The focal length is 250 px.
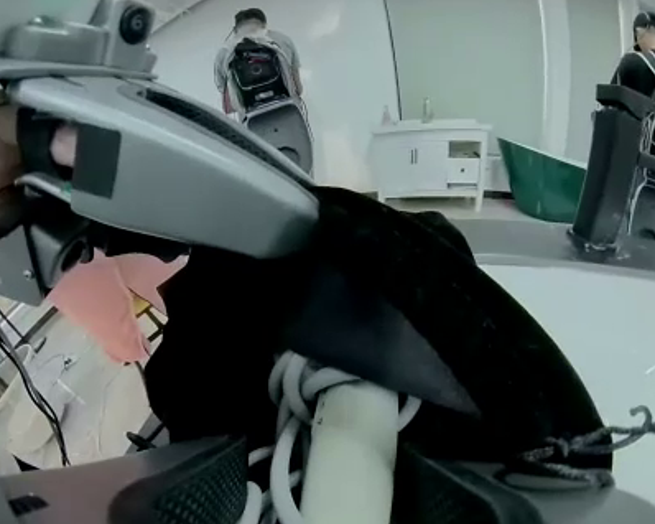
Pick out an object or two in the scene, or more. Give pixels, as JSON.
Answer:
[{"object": "white hair dryer", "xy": [351, 458]}, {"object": "black bag", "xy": [501, 323]}]

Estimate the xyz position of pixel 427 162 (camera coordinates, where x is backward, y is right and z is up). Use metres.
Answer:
(-2.129, 0.860, 0.895)

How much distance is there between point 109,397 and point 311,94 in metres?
3.132

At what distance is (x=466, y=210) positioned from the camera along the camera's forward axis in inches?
88.81

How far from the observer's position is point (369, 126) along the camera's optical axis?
8.347 ft

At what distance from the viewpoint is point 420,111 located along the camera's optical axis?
240.5 cm

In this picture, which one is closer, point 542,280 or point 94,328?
point 542,280

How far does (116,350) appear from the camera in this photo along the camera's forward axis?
0.832 m

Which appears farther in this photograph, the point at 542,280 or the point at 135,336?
the point at 135,336

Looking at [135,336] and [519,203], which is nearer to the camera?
[135,336]

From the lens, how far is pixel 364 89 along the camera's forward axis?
2.384 m

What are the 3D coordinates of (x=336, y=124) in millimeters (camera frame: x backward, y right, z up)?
(-2616, 97, 1474)

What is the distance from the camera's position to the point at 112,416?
0.937m

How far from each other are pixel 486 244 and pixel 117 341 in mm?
1237

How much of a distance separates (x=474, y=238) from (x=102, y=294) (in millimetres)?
1081

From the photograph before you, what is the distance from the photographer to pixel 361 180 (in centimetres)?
283.9

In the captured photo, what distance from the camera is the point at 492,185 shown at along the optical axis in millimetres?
2428

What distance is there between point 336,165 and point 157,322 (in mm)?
2406
